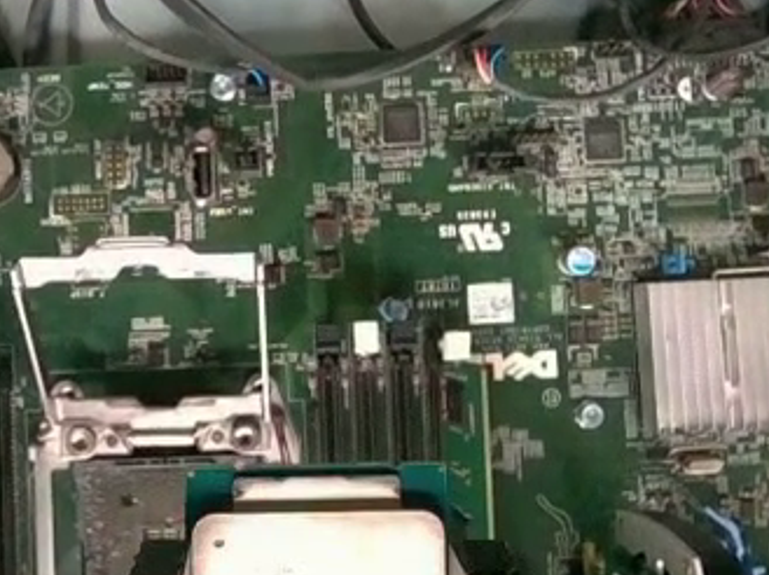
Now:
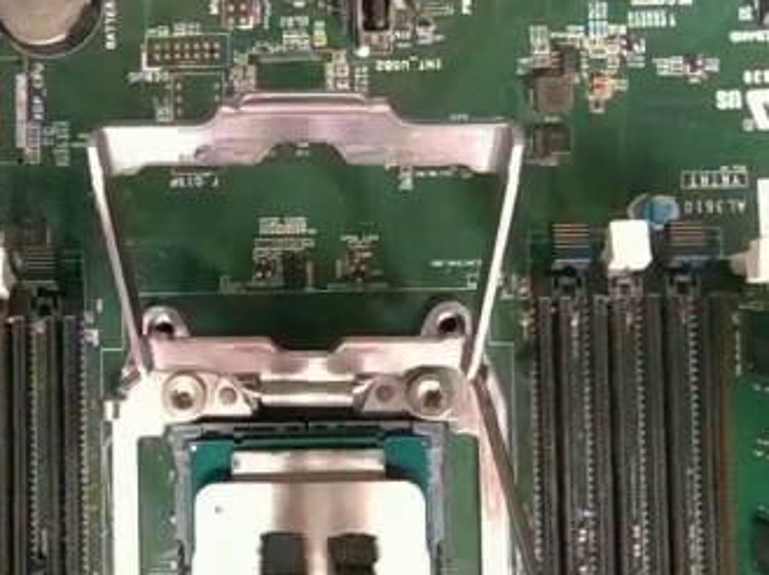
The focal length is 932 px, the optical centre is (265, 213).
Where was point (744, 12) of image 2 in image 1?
[457, 172]
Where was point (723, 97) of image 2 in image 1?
[443, 229]
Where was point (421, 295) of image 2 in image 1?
[242, 369]
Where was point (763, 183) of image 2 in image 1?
[470, 287]
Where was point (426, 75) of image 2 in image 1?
[243, 219]
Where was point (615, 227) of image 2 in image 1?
[356, 326]
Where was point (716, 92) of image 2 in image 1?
[439, 226]
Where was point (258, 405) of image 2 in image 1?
[131, 446]
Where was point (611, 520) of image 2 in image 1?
hidden
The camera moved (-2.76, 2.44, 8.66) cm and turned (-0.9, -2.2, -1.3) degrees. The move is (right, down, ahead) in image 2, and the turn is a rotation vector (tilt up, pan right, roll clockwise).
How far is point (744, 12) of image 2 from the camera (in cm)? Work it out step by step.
Match in image 1: (457, 172)
Lens distortion: small
With the camera's turn undone = (457, 172) rotated by (0.9, 2.2, 1.3) degrees = (496, 162)
Parallax in x = 496 - 744 = -248 px
Pixels from centre = 496 - 265 = 231 px
Depth = (focal length * move right - pixels from centre * move ahead) / parallax = (932 * (-2.76) - 231 * 8.66) / (-248) = (-2572.32 - 2000.46) / (-248) = -4572.78 / (-248) = 18.4 cm
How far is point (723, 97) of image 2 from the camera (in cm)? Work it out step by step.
Match in image 1: (443, 229)
Lens distortion: small
With the camera's turn undone = (443, 229) rotated by (0.9, 2.2, 1.3) degrees = (480, 219)
Parallax in x = 480 - 723 = -243 px
Pixels from centre = 480 - 265 = 215 px
Depth = (focal length * move right - pixels from centre * move ahead) / parallax = (932 * (-2.76) - 215 * 8.66) / (-243) = (-2572.32 - 1861.9) / (-243) = -4434.22 / (-243) = 18.2 cm
